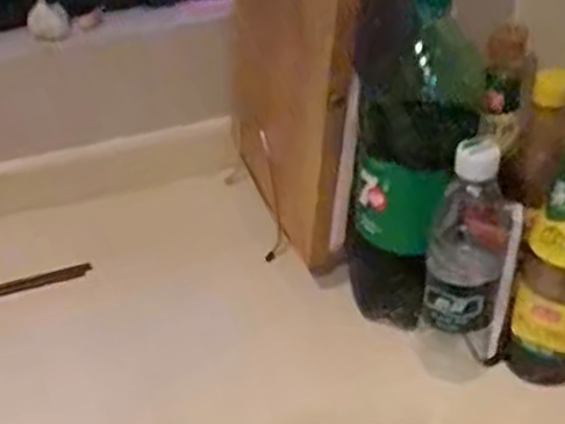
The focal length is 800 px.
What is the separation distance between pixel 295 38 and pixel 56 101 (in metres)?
0.306

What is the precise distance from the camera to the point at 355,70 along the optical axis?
2.186 ft

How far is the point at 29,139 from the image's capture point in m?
1.001

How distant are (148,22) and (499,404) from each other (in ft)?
1.829

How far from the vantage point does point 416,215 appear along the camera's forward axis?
693 millimetres

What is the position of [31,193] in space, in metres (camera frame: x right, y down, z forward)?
(-0.303, -0.023, 0.947)

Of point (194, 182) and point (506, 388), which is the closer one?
point (506, 388)

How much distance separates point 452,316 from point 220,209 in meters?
0.410

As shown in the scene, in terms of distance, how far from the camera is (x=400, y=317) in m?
0.784

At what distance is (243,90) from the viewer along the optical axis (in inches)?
41.37

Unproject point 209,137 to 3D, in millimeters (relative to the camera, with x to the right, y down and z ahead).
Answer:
(-88, -89, 965)

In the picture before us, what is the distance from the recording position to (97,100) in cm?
99.8

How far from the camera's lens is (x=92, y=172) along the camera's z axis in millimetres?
943

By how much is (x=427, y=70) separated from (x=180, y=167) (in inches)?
16.06

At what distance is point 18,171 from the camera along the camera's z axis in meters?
0.923

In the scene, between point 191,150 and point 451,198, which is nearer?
point 451,198

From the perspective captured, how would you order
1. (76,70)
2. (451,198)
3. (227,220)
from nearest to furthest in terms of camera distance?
1. (451,198)
2. (76,70)
3. (227,220)

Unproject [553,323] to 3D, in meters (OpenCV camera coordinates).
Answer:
(0.225, 0.094, 0.684)

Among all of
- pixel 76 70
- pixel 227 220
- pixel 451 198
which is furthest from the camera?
pixel 227 220

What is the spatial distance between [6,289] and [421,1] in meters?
0.527

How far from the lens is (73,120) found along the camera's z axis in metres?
0.992

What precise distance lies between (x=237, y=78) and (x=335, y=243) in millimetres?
340
